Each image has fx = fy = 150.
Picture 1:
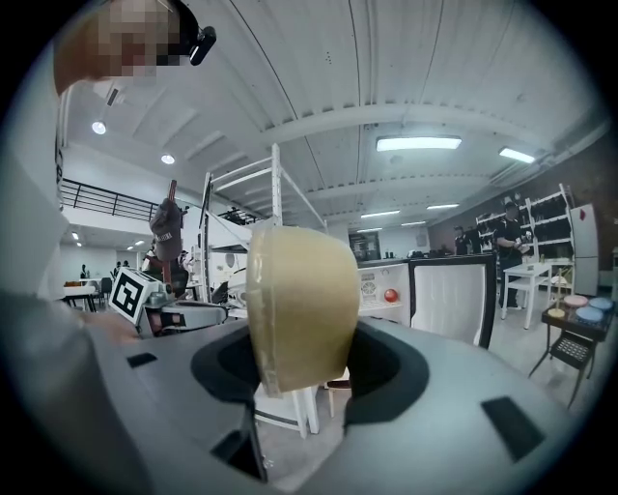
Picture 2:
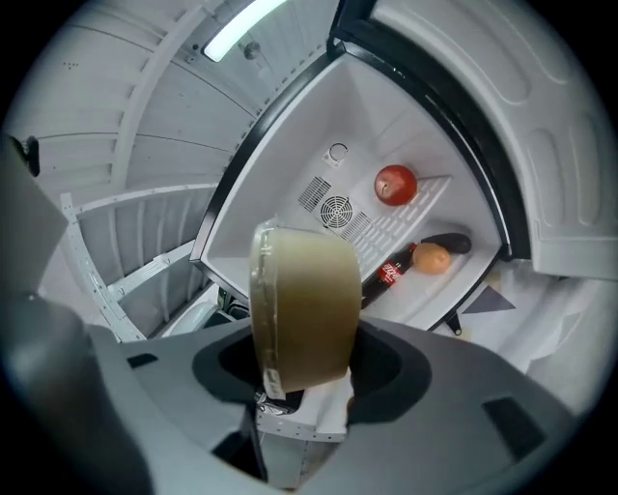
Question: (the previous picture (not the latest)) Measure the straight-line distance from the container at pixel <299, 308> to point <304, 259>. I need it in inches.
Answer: 1.1

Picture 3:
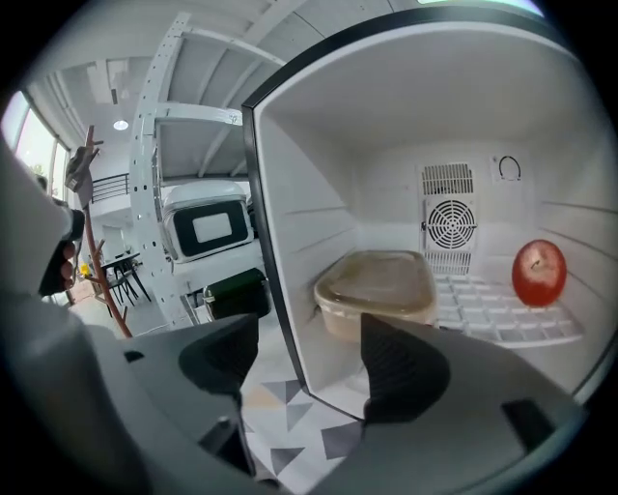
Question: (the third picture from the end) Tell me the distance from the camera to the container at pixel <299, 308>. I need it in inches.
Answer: 3.0

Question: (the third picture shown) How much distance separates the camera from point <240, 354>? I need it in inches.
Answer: 2.4

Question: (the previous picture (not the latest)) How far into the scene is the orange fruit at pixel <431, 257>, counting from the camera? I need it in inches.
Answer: 9.9

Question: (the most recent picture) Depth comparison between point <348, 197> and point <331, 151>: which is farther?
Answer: point <348, 197>

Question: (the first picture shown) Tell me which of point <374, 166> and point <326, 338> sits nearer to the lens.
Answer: point <326, 338>

